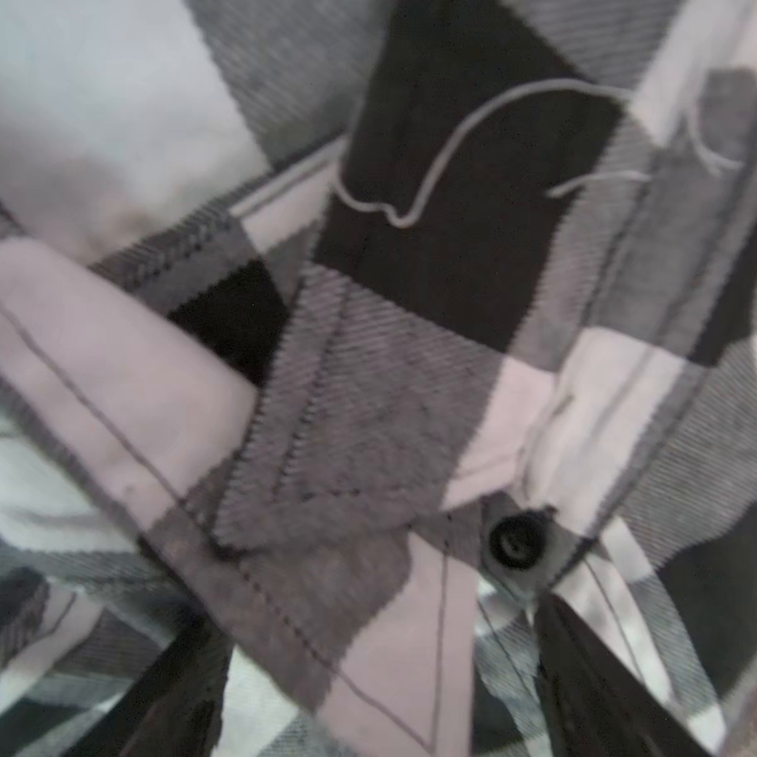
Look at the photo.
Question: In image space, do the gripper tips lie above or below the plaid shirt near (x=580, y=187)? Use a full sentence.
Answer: The gripper tips appear below the plaid shirt near (x=580, y=187) in the image.

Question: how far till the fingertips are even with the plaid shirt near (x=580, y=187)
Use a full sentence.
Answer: In the gripper's forward direction, the gap from the tips to the plaid shirt near (x=580, y=187) measures 1.4 cm.

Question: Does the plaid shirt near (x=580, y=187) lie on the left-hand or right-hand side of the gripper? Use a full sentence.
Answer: To center on the plaid shirt near (x=580, y=187), the arm must translate right.

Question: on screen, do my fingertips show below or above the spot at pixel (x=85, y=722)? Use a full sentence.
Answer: The fingertips appear above the spot at pixel (x=85, y=722) in the picture.

